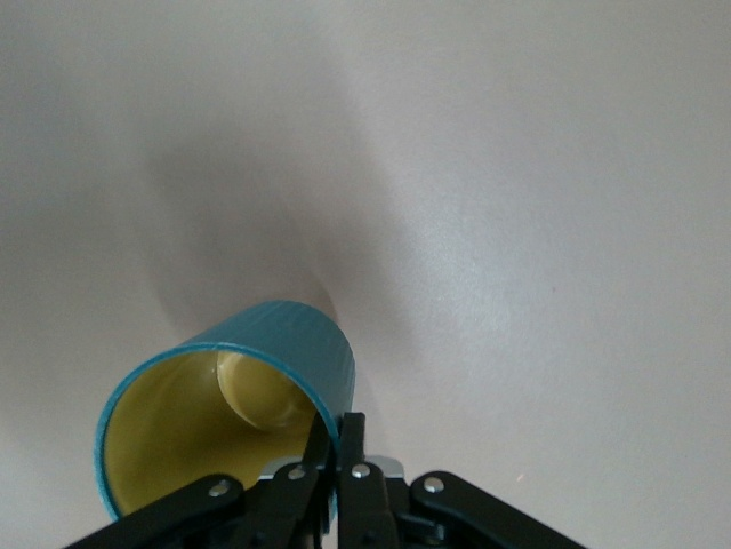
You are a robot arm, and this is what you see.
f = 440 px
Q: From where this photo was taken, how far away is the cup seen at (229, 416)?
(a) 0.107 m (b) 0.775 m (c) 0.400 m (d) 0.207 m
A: (d)
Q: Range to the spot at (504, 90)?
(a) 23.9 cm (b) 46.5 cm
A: (a)
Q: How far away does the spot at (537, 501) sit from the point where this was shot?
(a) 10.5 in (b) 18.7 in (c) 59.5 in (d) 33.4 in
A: (a)
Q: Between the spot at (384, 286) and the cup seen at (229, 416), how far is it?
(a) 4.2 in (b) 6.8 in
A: (a)
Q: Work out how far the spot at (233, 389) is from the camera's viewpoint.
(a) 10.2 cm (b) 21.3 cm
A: (b)
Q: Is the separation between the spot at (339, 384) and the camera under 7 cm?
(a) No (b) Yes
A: (a)
